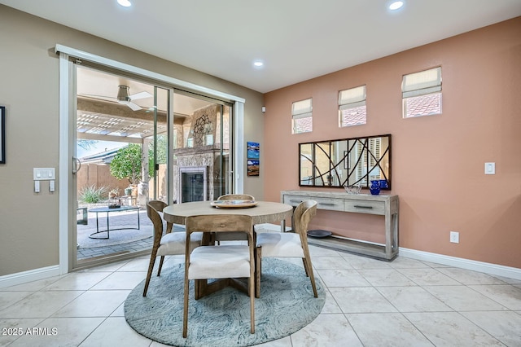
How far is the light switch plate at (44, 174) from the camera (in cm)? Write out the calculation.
Endpoints: (33, 174), (55, 174)
Actual size ≈ 22.9 cm
Apparent size = 55 − 33 = 22 px
Focal length ≈ 250 px
Depth = focal length × actual size ÷ apparent size = 250 × 22.9 ÷ 22 = 260.2 cm
